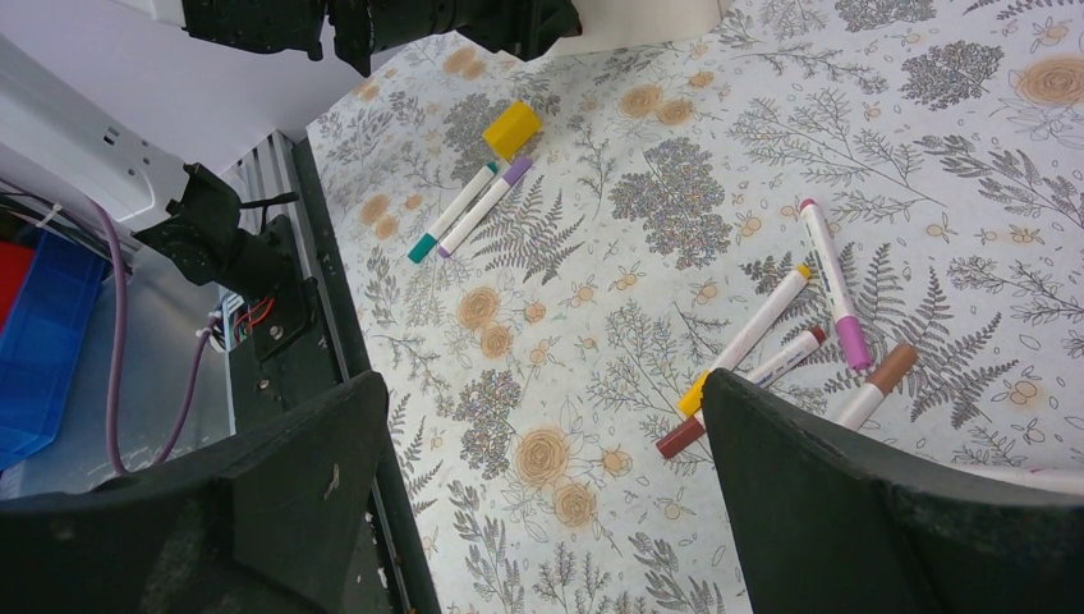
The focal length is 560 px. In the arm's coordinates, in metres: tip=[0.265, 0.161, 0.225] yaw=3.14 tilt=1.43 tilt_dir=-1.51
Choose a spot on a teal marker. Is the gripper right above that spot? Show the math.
Teal marker: pixel (487, 173)
Where the gripper would land: (710, 521)
Error right in the image ≈ -0.160 m
Error up in the image ≈ 0.333 m
Image right, in the arm's axes = (cos(yaw), sin(yaw)) = (cos(3.14), sin(3.14)) = (-1.000, 0.002)
Image up, in the arm's axes = (-sin(yaw), cos(yaw)) = (-0.002, -1.000)
Move = error right × image right + error up × image up = -0.160 × (-1.000, 0.002) + 0.333 × (-0.002, -1.000) = (0.159, -0.333) m
Target = tip + move = (0.265, 0.161) + (0.159, -0.333) = (0.424, -0.172) m
Distance to move = √(0.159² + (-0.333)²) = 0.369 m
Lined up (within 0.02 m)? 0.369 ≥ 0.02, so no
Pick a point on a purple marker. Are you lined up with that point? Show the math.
Purple marker: pixel (520, 165)
Where the gripper would land: (710, 521)
Error right in the image ≈ -0.124 m
Error up in the image ≈ 0.329 m
Image right, in the arm's axes = (cos(yaw), sin(yaw)) = (cos(3.14), sin(3.14)) = (-1.000, 0.002)
Image up, in the arm's axes = (-sin(yaw), cos(yaw)) = (-0.002, -1.000)
Move = error right × image right + error up × image up = -0.124 × (-1.000, 0.002) + 0.329 × (-0.002, -1.000) = (0.123, -0.329) m
Target = tip + move = (0.265, 0.161) + (0.123, -0.329) = (0.388, -0.168) m
Distance to move = √(0.123² + (-0.329)²) = 0.351 m
Lined up (within 0.02 m)? 0.351 ≥ 0.02, so no
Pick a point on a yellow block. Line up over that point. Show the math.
Yellow block: pixel (517, 124)
Where the gripper would land: (710, 521)
Error right in the image ≈ -0.119 m
Error up in the image ≈ 0.363 m
Image right, in the arm's axes = (cos(yaw), sin(yaw)) = (cos(3.14), sin(3.14)) = (-1.000, 0.002)
Image up, in the arm's axes = (-sin(yaw), cos(yaw)) = (-0.002, -1.000)
Move = error right × image right + error up × image up = -0.119 × (-1.000, 0.002) + 0.363 × (-0.002, -1.000) = (0.118, -0.363) m
Target = tip + move = (0.265, 0.161) + (0.118, -0.363) = (0.383, -0.202) m
Distance to move = √(0.118² + (-0.363)²) = 0.382 m
Lined up already (within 0.02 m)? 0.382 ≥ 0.02, so no
